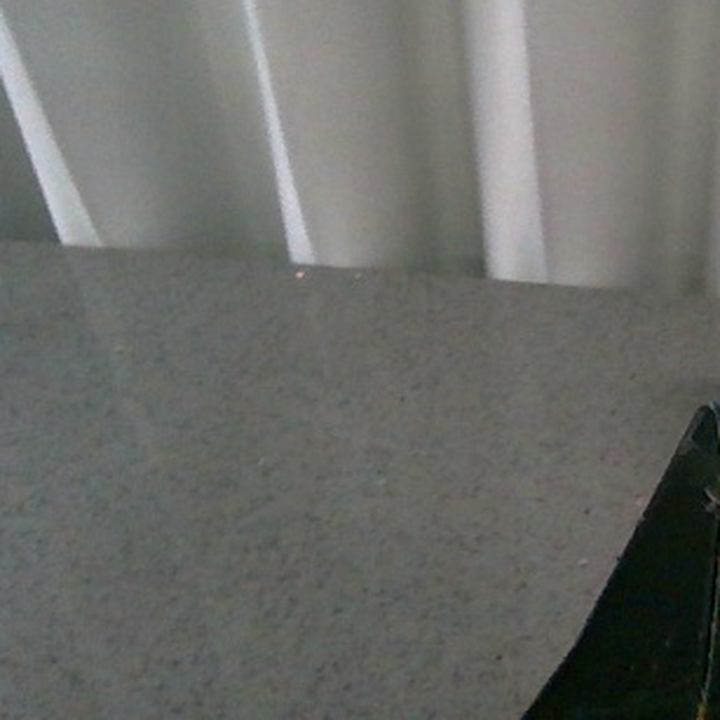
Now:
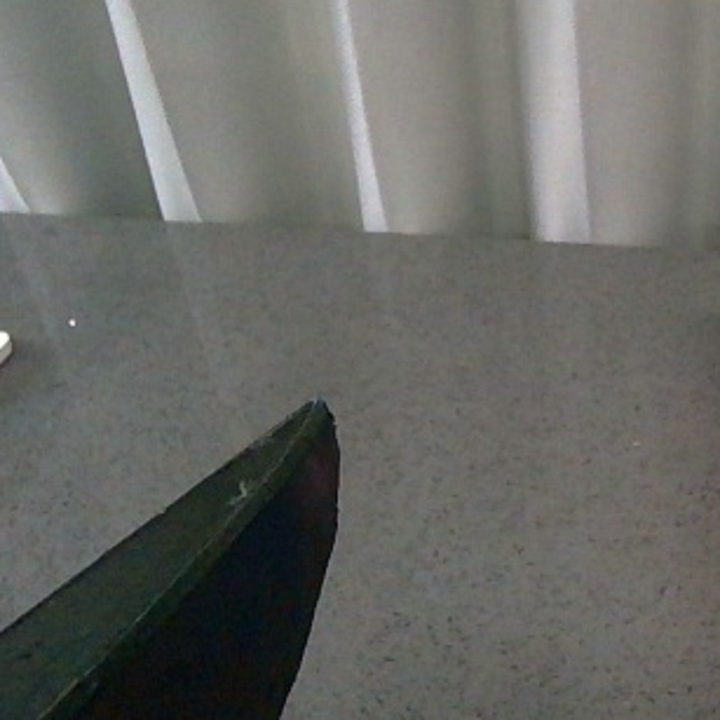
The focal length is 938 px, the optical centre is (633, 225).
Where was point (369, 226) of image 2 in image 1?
[294, 256]
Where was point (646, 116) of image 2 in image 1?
[611, 141]
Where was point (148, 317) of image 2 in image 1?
[23, 373]
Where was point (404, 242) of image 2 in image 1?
[333, 278]
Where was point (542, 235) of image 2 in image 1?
[492, 271]
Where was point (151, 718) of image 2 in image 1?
on the gripper
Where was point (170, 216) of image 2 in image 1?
[66, 239]
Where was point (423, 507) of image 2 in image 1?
[317, 651]
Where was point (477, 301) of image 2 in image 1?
[409, 357]
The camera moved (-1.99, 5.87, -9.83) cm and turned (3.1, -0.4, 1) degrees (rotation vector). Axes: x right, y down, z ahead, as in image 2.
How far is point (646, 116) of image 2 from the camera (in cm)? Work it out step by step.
Match in image 1: (611, 141)
Lens distortion: small
Corrected for the turn = (611, 141) rotated by (-3.1, 0.4, -1) degrees = (617, 192)
Disparity in y = 192 - 116 = 76 px
Pixels from centre = 192 - 225 = -33 px
Depth = (focal length * move down - pixels from centre * move ahead) / disparity = (938 * 5.87 - (-33) * (-9.83)) / 76 = (5506.06 - 324.39) / 76 = 5181.67 / 76 = 68.2 cm
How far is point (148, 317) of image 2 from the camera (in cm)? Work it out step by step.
Match in image 1: (23, 373)
Lens distortion: too large to triangulate
Estimated depth: about 63.7 cm
